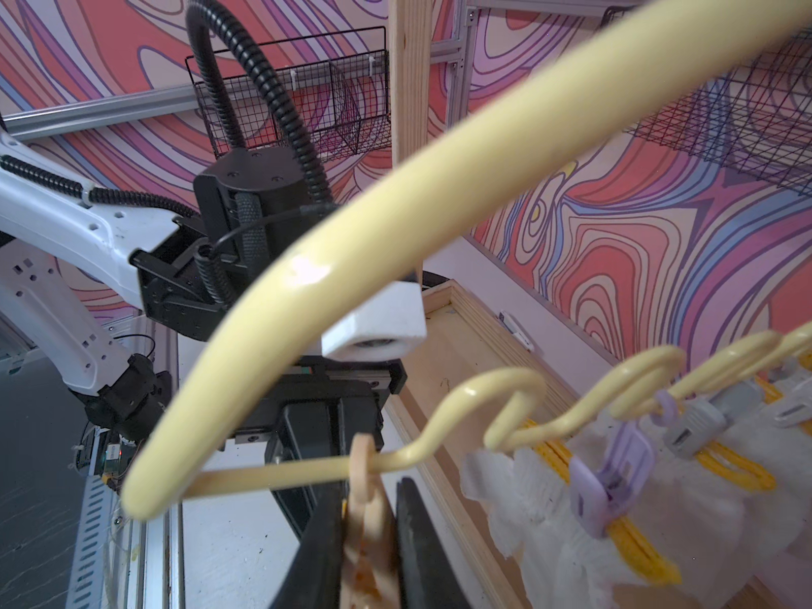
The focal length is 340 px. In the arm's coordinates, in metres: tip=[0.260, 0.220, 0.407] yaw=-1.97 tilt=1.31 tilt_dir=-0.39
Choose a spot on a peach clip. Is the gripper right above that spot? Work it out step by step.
Peach clip: pixel (363, 475)
Going straight down, the gripper lands at: (375, 498)
Gap right in the image ≈ -0.003 m
Gap up in the image ≈ -0.004 m
Image right, in the arm's axes = (cos(yaw), sin(yaw)) = (cos(-1.97), sin(-1.97)) = (-0.389, -0.921)
Image up, in the arm's axes = (-sin(yaw), cos(yaw)) = (0.921, -0.389)
Move = gap right * image right + gap up * image up = -0.003 * (-0.389, -0.921) + (-0.004) * (0.921, -0.389) = (-0.003, 0.004) m
New position = tip + move = (0.260, 0.220) + (-0.003, 0.004) = (0.257, 0.224) m
Distance to move = sqrt((-0.003)^2 + 0.004^2) = 0.005 m
Lined up (within 0.02 m)? 0.005 < 0.02, so yes
